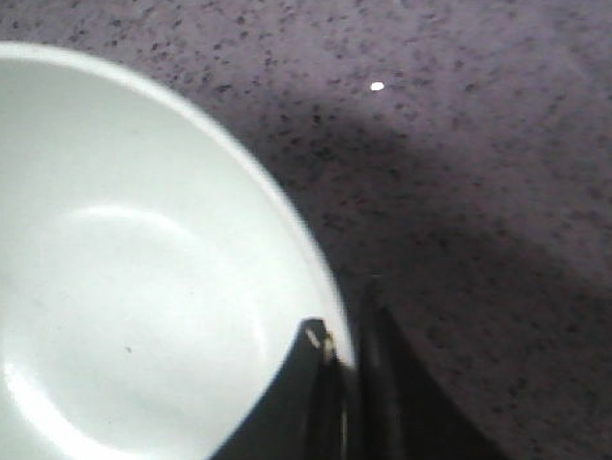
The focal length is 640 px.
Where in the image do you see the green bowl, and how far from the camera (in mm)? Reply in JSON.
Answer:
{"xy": [94, 322], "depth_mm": 168}

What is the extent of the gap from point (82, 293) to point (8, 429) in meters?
0.038

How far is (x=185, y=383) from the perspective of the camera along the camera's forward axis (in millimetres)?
166

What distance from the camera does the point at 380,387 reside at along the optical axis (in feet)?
0.294

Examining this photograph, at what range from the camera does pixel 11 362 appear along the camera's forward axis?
171mm

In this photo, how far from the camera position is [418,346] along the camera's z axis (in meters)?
0.196

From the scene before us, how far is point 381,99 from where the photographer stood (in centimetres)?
20.4

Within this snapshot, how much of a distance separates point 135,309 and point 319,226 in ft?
0.210

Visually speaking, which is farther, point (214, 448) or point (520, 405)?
point (520, 405)

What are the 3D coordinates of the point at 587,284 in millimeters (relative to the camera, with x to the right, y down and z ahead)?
(84, 16, 187)

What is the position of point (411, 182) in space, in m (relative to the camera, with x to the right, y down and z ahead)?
(0.033, -0.015, 0.200)

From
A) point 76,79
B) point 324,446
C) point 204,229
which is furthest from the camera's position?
point 204,229

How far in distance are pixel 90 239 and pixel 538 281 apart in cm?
12.7

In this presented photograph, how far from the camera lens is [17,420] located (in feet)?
0.558

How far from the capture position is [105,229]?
0.164 meters

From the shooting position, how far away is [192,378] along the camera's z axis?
166mm

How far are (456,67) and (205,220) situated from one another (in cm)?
9.9

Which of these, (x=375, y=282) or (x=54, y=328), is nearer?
(x=54, y=328)
